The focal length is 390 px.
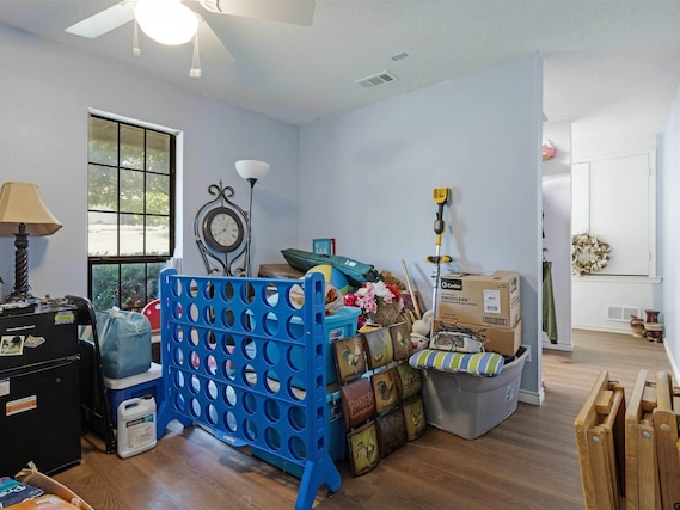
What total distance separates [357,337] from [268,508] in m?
0.90

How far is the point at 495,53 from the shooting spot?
9.75 feet

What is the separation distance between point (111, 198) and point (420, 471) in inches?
120

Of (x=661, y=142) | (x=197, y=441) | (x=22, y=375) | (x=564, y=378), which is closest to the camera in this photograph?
(x=22, y=375)

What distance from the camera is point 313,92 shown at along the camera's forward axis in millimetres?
3668

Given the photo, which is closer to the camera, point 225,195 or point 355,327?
point 355,327

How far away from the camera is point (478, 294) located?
2.82 meters

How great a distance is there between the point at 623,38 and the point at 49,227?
13.6ft

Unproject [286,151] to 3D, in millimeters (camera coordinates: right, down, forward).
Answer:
(-638, -1228, 4572)

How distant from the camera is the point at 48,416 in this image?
1965mm

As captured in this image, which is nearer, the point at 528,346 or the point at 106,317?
the point at 106,317

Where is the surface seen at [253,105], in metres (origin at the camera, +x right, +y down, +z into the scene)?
(-0.89, -1.55, 4.00)

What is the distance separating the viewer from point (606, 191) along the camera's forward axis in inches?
228

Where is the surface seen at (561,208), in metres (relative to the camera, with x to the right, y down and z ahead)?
(2.60, -0.55, 4.64)

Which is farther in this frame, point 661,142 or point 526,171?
point 661,142

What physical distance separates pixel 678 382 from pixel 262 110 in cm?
470

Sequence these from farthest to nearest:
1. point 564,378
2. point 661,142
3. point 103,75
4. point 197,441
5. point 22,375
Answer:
point 661,142, point 564,378, point 103,75, point 197,441, point 22,375

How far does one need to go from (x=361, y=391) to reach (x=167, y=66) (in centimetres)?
291

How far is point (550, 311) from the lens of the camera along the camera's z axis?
4.51 meters

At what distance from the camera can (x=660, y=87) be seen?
3.63 m

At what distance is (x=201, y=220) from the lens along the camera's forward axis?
371 centimetres

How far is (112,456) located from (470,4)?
11.1 feet

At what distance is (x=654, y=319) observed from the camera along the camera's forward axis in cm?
519
